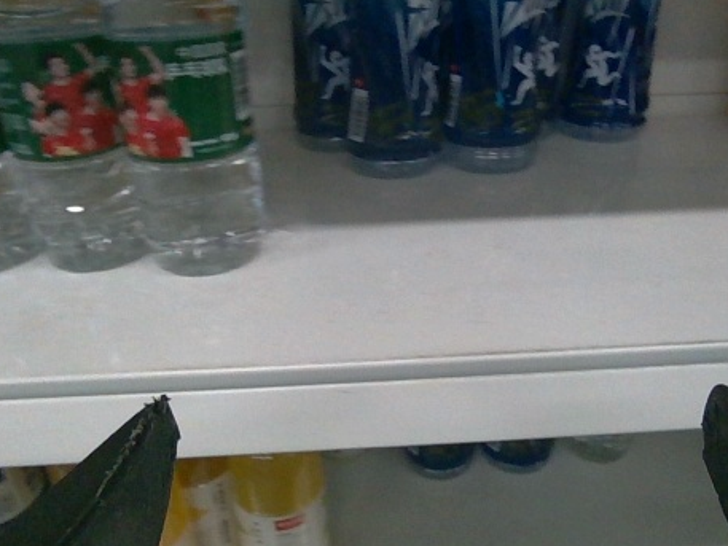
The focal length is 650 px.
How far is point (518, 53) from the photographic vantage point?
0.419 metres

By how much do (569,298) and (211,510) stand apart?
1.028 feet

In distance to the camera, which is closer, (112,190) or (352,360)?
(352,360)

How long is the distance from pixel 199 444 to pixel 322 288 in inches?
3.86

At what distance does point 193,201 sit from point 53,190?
7.0 cm

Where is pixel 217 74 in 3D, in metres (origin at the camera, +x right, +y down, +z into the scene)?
(-0.065, -0.089, 0.290)

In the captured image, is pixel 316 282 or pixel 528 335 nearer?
pixel 528 335

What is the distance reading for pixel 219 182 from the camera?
313mm

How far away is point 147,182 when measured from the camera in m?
0.313

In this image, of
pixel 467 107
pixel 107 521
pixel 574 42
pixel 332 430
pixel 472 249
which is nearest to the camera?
pixel 107 521

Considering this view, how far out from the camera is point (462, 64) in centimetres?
43.4

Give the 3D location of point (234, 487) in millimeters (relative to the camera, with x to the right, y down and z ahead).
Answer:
(-89, 150, 443)

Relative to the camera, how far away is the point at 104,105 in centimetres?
30.9

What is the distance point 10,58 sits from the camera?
0.933 ft

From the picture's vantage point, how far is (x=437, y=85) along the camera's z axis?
1.456ft

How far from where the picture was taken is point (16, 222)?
34.2 centimetres

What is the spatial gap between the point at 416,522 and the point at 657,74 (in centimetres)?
44.2

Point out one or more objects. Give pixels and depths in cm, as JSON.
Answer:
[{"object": "shelf", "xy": [364, 411], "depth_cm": 26.4}]
